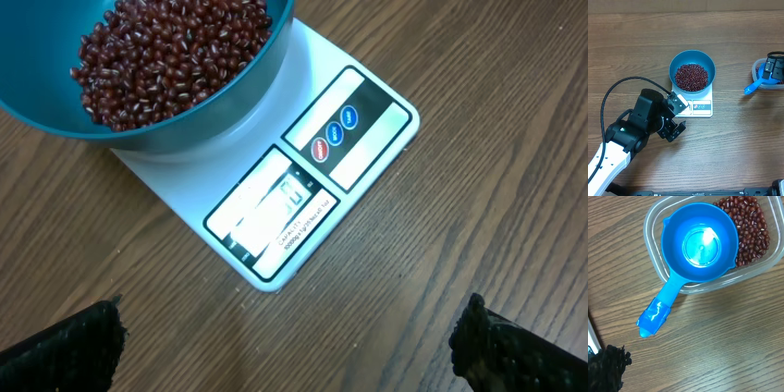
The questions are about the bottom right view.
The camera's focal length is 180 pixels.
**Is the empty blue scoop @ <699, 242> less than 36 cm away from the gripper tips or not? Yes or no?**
Yes

